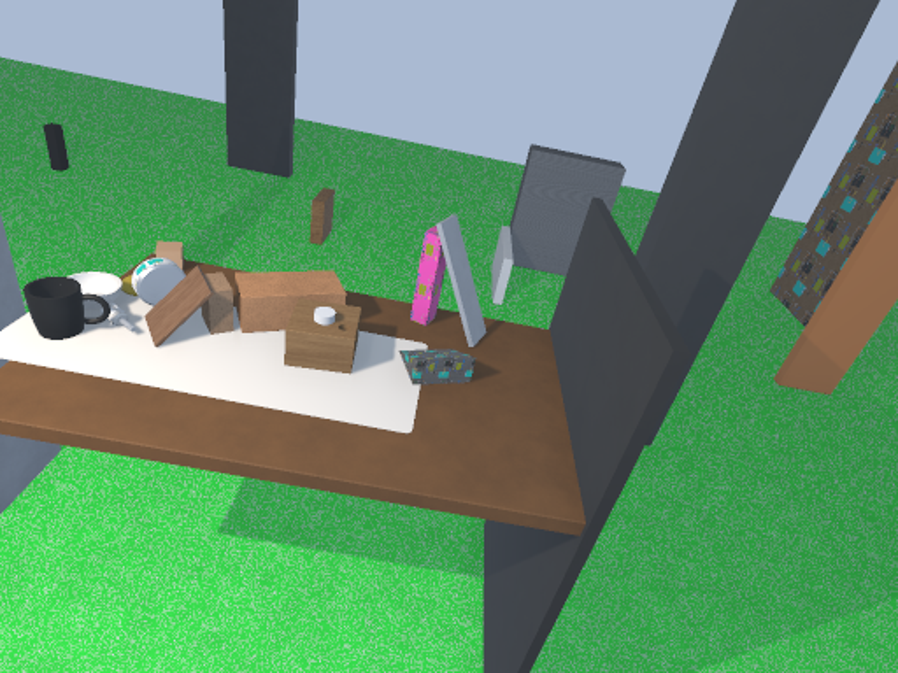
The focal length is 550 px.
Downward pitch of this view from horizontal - 32 deg
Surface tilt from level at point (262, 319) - 90 deg
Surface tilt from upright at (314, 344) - 1 deg
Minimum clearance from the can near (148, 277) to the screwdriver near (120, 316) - 1.5 inches
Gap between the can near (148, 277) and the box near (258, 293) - 3.4 inches
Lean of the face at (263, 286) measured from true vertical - 90 deg
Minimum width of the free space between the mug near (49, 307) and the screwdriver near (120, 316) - 0.5 inches
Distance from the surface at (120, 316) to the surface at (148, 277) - 3.3 inches
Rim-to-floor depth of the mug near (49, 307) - 2.8 inches
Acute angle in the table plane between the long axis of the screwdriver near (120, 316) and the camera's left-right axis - 37 deg
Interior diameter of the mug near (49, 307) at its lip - 2.5 inches
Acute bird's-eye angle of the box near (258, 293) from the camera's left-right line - 24 deg
